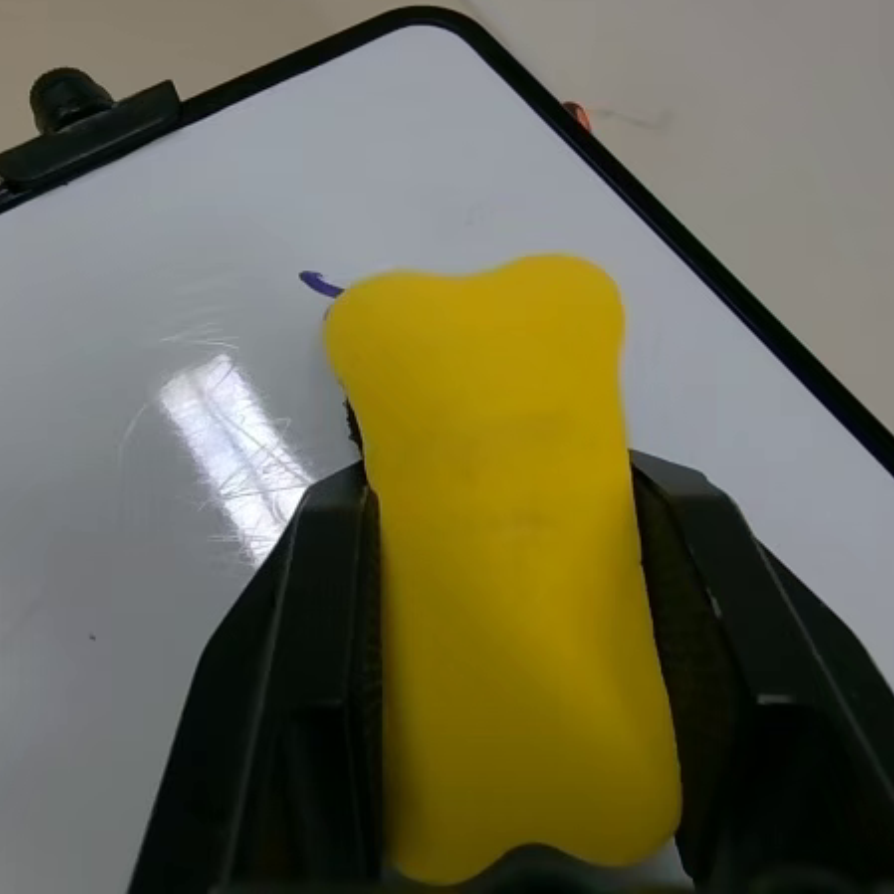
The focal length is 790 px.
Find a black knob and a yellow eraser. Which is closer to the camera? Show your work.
Black knob: at (64, 96), depth ≈ 12.4 cm
Yellow eraser: at (524, 705), depth ≈ 7.5 cm
Comparison: 7.5 < 12.4
Closer: yellow eraser
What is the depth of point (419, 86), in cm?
13.1
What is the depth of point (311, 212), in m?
0.122
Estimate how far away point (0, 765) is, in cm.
9.1
